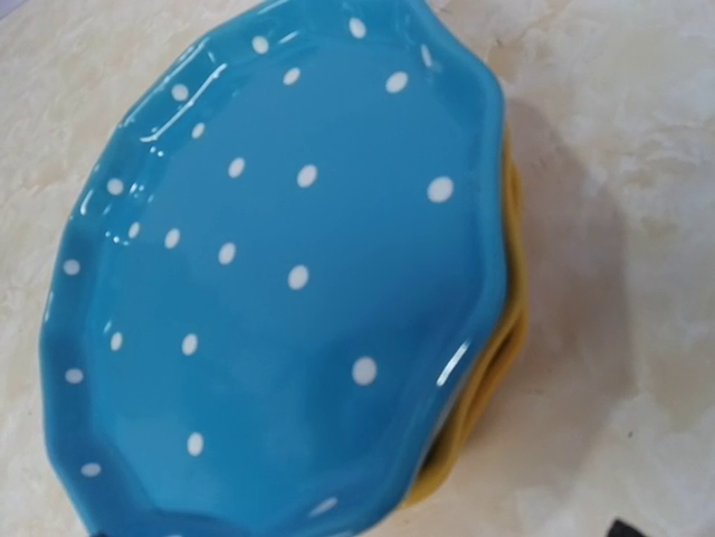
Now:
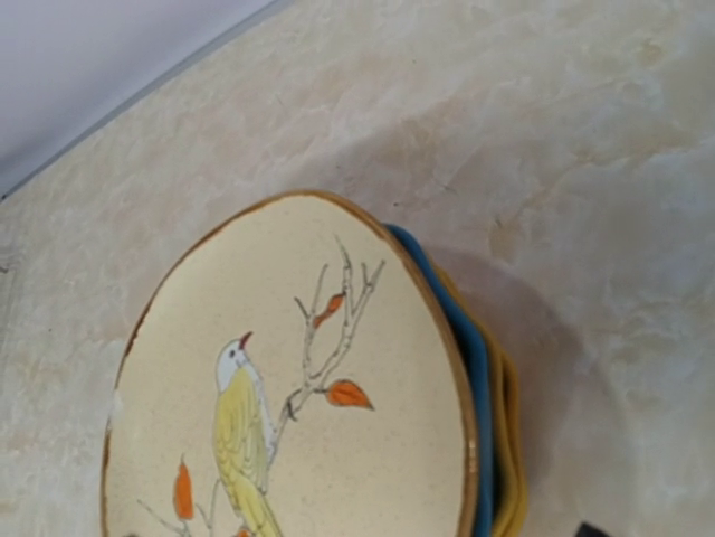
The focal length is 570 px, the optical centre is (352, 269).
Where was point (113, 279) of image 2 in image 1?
[56, 122]
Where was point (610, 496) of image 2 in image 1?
[620, 333]
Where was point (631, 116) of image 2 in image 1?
out of view
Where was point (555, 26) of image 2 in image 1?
out of view
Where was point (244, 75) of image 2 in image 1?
out of view
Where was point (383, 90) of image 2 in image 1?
out of view
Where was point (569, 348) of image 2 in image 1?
[575, 169]
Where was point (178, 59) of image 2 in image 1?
out of view
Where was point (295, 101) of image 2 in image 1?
out of view
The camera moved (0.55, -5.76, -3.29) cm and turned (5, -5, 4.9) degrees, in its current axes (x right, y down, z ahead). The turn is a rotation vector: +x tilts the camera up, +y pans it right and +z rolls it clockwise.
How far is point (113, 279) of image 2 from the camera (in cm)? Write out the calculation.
Match in image 1: (56, 122)
Lens distortion: too large to triangulate
Estimated depth ≈ 40.0 cm
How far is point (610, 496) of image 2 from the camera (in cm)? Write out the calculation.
Match in image 1: (620, 333)
Lens distortion: too large to triangulate
Estimated depth ≈ 19.2 cm
